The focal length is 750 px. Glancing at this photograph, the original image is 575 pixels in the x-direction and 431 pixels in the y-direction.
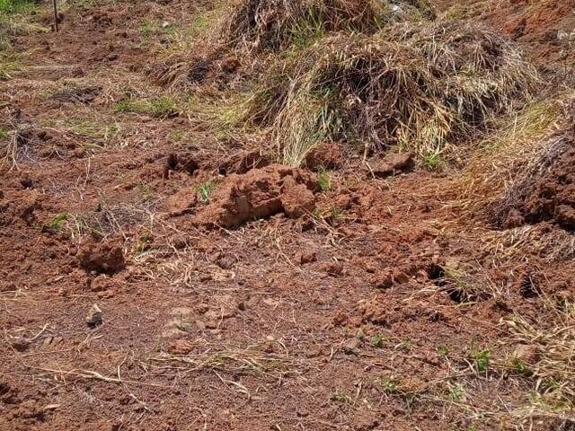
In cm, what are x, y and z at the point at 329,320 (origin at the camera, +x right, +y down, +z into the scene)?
(19, 47, 337)

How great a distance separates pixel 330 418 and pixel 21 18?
25.1 feet

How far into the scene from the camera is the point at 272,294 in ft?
11.7

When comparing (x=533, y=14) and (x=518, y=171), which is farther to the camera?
(x=533, y=14)

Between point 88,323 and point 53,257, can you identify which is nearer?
point 88,323

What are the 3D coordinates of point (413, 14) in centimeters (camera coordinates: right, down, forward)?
(122, -195, 723)

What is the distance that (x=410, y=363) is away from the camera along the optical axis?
3.09 metres

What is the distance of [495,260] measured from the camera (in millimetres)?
3713

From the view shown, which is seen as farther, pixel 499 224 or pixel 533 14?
pixel 533 14

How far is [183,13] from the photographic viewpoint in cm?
870

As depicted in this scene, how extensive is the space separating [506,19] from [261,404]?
5.29 m

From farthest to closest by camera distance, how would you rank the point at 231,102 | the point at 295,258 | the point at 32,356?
the point at 231,102 → the point at 295,258 → the point at 32,356

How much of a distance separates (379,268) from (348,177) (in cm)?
115

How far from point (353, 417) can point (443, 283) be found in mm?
1051

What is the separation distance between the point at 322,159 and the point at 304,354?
78.7 inches

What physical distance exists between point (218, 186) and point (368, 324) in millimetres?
1639

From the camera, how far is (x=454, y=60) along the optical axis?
5496mm

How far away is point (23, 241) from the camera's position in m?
4.04

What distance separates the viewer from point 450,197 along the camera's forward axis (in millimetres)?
4414

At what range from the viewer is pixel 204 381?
2988mm

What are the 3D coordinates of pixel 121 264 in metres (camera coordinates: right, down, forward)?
(-0.84, 0.25, 3.78)

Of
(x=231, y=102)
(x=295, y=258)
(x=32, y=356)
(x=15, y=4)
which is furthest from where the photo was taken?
(x=15, y=4)

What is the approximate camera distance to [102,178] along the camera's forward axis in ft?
16.0
